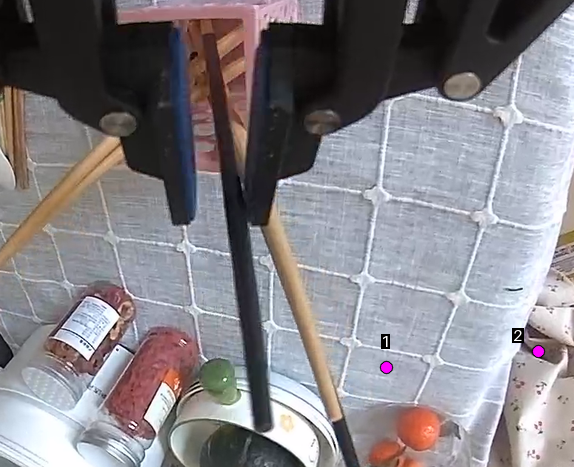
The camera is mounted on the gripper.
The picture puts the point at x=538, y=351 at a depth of 48 cm.
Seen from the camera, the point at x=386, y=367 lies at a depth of 38 cm.
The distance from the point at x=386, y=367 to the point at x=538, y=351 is 24 cm.
